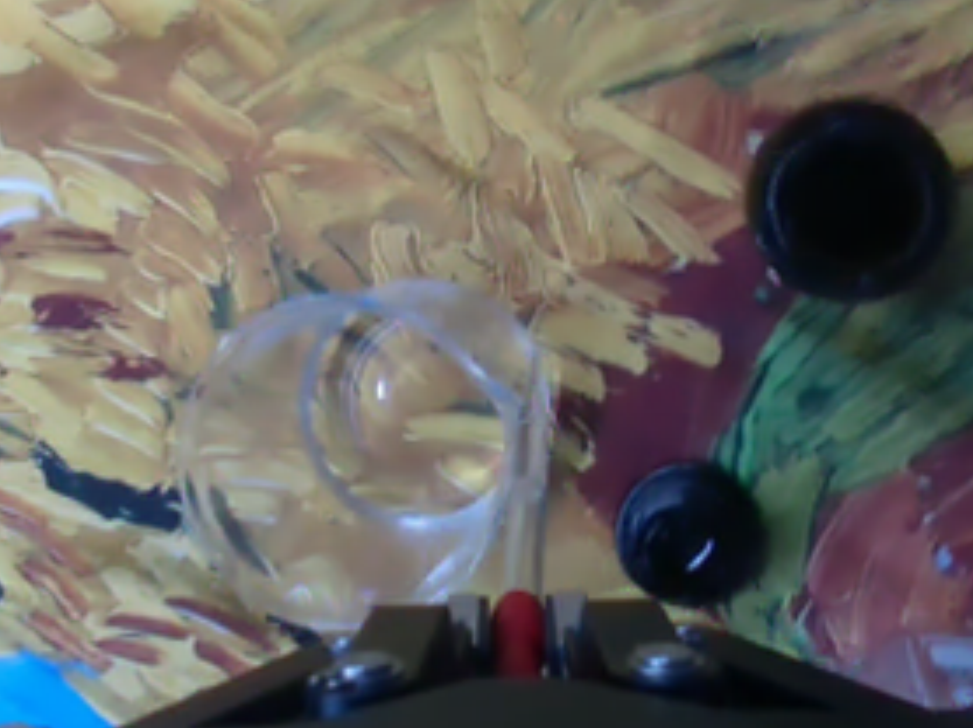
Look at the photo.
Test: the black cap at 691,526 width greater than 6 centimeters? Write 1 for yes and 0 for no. 0
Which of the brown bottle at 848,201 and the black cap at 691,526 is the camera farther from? It's the black cap.
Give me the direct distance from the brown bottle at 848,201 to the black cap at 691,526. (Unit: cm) 13.3 centimeters or so.
